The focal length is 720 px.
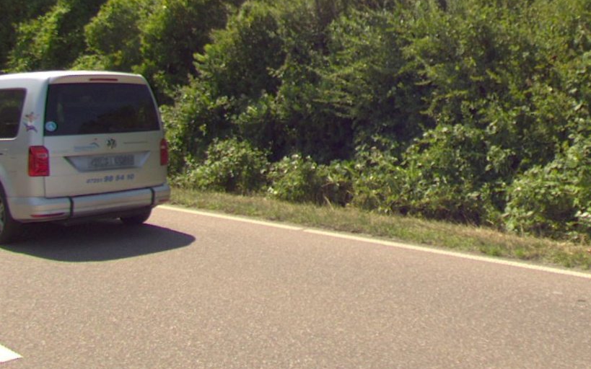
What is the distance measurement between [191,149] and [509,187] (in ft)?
14.7

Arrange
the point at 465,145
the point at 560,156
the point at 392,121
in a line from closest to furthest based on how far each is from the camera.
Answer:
the point at 560,156
the point at 465,145
the point at 392,121

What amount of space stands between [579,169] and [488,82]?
2393 mm

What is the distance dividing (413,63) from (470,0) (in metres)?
1.43

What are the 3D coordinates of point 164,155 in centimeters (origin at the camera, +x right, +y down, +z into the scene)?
(-111, -25, 641)

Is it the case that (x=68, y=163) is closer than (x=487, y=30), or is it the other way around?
(x=68, y=163)

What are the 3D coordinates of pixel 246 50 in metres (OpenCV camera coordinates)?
(-1.00, -2.70, 14.95)

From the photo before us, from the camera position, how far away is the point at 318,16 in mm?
14731

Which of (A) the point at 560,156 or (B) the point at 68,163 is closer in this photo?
(B) the point at 68,163

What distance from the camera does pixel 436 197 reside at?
33.8ft

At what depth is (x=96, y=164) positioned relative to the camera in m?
6.62

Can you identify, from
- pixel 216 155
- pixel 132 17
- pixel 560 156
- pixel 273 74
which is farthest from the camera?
pixel 132 17

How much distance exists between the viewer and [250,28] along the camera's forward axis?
49.4 ft

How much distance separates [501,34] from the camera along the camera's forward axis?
10.9 meters

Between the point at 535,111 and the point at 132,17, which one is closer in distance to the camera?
the point at 535,111

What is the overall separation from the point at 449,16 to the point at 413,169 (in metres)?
2.83

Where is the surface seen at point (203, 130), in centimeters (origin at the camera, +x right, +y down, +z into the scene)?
(-82, -49, 674)

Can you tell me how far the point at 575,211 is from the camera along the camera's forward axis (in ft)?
29.2

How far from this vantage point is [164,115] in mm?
6579

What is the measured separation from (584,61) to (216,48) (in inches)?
318

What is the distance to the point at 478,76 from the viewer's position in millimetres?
10995

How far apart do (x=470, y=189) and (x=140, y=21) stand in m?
11.7

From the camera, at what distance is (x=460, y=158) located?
1052 cm
